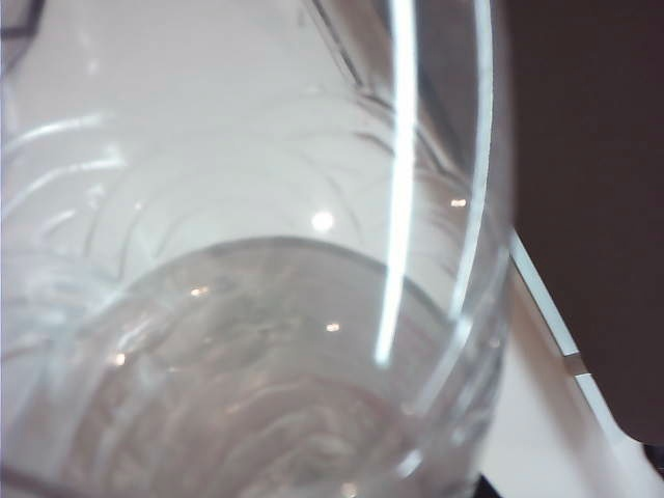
Report the point-to-point distance between the surface at (x=562, y=441) and the surface at (x=544, y=110).
approx. 308 mm
So is the surface at (x=516, y=35) further from the camera than 200 mm, would you say?
yep
Of the surface at (x=617, y=30) and the surface at (x=599, y=310), which is a longer way from the camera?
the surface at (x=599, y=310)
